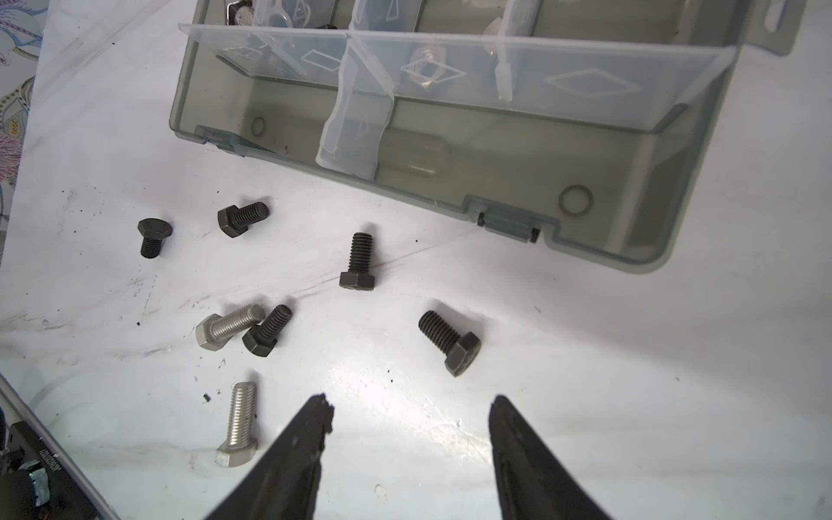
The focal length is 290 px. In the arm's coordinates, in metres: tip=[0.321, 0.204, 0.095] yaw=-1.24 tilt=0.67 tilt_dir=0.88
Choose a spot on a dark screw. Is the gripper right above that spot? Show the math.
Dark screw: pixel (460, 349)
Where the gripper would land: (448, 359)
Offset right in the image: about 0.007 m
Offset up in the image: about 0.005 m
Image right, in the arm's axes = (cos(yaw), sin(yaw)) = (cos(-1.24), sin(-1.24)) = (0.325, -0.946)
Image up, in the arm's axes = (-sin(yaw), cos(yaw)) = (0.946, 0.325)
Move = offset right * image right + offset up * image up = 0.007 * (0.325, -0.946) + 0.005 * (0.946, 0.325) = (0.007, -0.005) m
Goal = tip + move = (0.321, 0.204) + (0.007, -0.005) = (0.328, 0.199) m
Distance to move = sqrt(0.007^2 + (-0.005)^2) = 0.009 m
Lined up (within 0.02 m)? 0.009 < 0.02, so yes
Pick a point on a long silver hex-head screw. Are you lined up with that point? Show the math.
Long silver hex-head screw: pixel (235, 452)
Where the gripper would land: (448, 359)
Offset right in the image: about -0.158 m
Offset up in the image: about -0.077 m
Image right, in the arm's axes = (cos(yaw), sin(yaw)) = (cos(-1.24), sin(-1.24)) = (0.325, -0.946)
Image up, in the arm's axes = (-sin(yaw), cos(yaw)) = (0.946, 0.325)
Move = offset right * image right + offset up * image up = -0.158 * (0.325, -0.946) + (-0.077) * (0.946, 0.325) = (-0.124, 0.124) m
Goal = tip + move = (0.321, 0.204) + (-0.124, 0.124) = (0.197, 0.328) m
Distance to move = sqrt((-0.124)^2 + 0.124^2) = 0.175 m
Lined up (within 0.02 m)? 0.175 >= 0.02, so no
